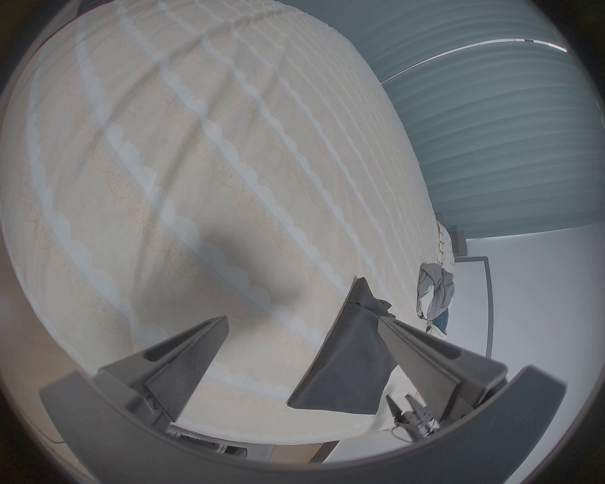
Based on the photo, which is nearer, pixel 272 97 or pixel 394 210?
pixel 272 97

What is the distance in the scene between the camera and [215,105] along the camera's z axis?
0.122 m

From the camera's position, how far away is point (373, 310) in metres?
0.229

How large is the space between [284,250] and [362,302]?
13.7cm

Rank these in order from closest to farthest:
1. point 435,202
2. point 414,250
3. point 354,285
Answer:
point 354,285, point 414,250, point 435,202

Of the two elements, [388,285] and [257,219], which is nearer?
[257,219]

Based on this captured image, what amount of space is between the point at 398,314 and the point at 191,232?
0.474 m

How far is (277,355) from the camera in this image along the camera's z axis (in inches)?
5.81

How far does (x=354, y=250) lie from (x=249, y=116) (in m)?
0.228

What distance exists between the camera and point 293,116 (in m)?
0.188

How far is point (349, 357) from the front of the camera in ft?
0.640

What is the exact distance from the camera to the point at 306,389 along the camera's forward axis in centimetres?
15.4

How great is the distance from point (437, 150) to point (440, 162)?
0.111m

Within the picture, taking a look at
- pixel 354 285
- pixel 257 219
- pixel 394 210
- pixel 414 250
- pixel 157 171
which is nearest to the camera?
pixel 157 171

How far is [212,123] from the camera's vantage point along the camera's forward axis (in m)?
0.122

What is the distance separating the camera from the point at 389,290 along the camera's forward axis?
0.335 m

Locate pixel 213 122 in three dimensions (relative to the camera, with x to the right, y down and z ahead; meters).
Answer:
(-0.084, -0.114, 0.122)

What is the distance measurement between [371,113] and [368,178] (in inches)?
11.37

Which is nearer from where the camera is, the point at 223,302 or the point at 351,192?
the point at 223,302

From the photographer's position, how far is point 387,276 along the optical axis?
0.328 metres

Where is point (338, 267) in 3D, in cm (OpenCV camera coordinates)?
(5.0, 3.4, 22.1)

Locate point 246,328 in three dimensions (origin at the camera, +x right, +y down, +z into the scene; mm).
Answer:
(-49, 77, 132)

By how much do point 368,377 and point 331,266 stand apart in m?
0.231
